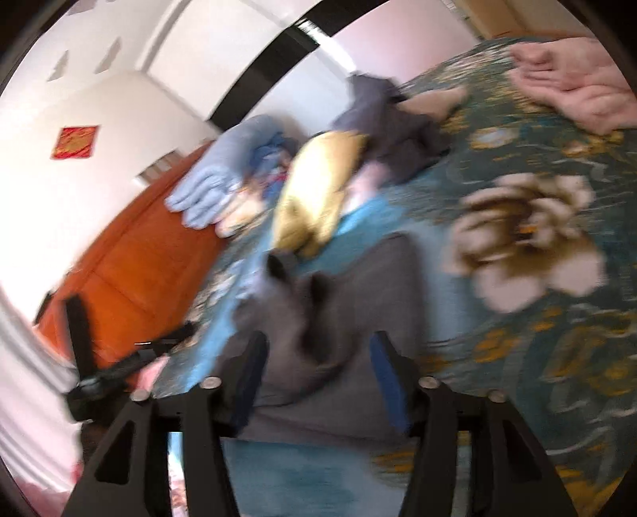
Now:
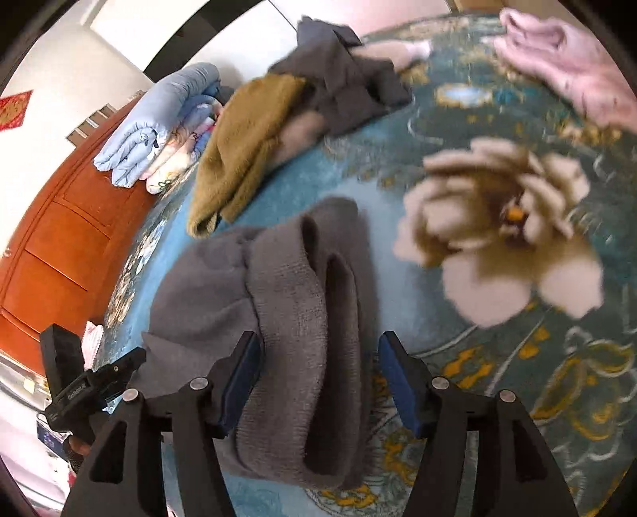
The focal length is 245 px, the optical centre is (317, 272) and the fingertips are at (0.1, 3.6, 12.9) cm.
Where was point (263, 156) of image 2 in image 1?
[335, 205]
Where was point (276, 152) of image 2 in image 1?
[346, 202]
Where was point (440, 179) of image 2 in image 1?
[475, 212]
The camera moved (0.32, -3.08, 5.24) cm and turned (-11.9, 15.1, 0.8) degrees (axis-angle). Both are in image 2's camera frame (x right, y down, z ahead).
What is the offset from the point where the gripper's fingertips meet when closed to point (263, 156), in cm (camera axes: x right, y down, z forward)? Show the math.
In image 1: (335, 205)
Lens distortion: too large to triangulate
Depth by eye ~ 28.8 cm
Right of the camera ~ -6.9 cm
Down from the camera ~ -15.1 cm
Offset = (right, down, depth) - fingertips = (-6.9, -15.1, 28.8) - (0.1, 3.6, 12.9) = (-7.0, -18.7, 15.9) cm
Between the fingers? no
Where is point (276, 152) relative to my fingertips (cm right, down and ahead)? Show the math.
In image 1: (346, 202)
Lens distortion: too large to triangulate
Depth by eye ~ 29.5 cm
Right of the camera ~ -5.5 cm
Down from the camera ~ -15.9 cm
Offset = (right, down, depth) - fingertips = (-5.5, -15.9, 29.5) - (0.1, 3.6, 12.9) = (-5.6, -19.5, 16.6) cm
Between the fingers? no
